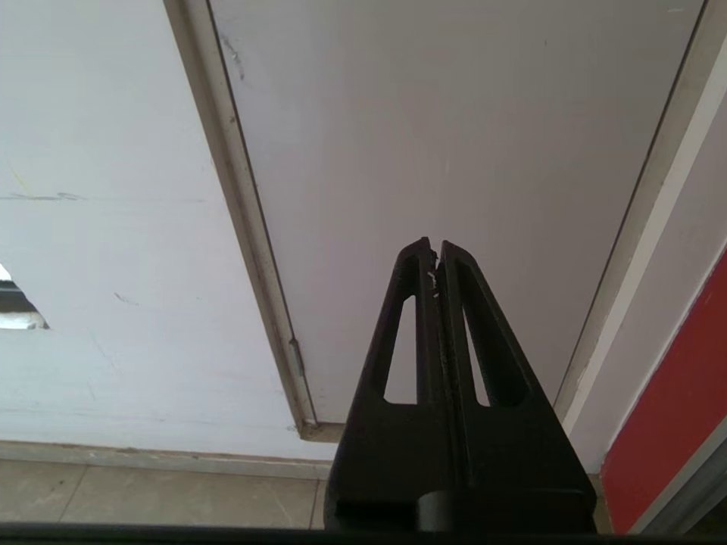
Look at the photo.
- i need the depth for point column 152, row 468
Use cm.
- 126.0 centimetres
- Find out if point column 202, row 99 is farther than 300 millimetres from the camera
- Yes
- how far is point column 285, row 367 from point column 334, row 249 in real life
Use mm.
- 312 millimetres
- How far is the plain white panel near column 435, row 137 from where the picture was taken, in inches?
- 23.4 inches
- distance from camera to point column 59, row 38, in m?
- 0.541 metres
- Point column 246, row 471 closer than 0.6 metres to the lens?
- No
